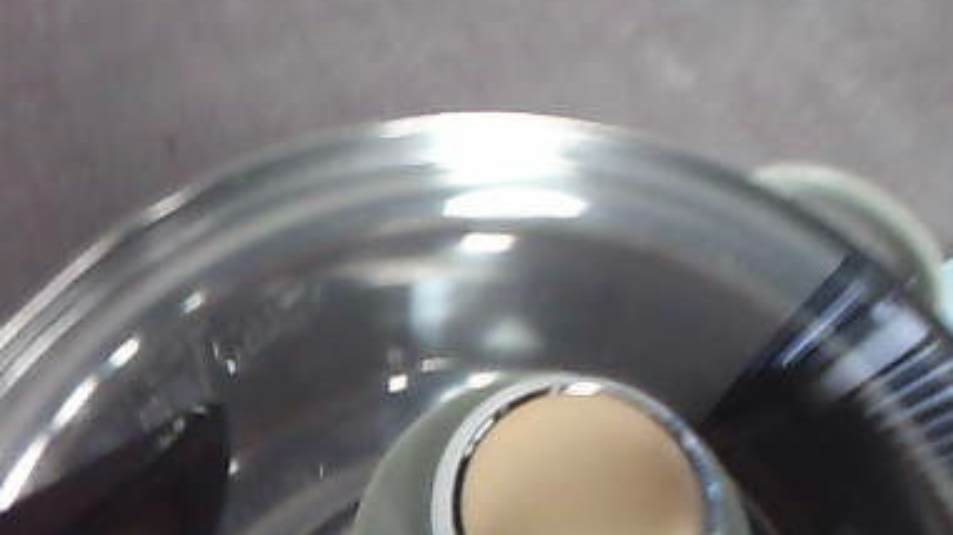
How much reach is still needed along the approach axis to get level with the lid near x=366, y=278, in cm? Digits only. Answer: 14.0
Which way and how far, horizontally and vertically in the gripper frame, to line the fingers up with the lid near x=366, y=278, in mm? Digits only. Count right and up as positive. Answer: (-57, -43)
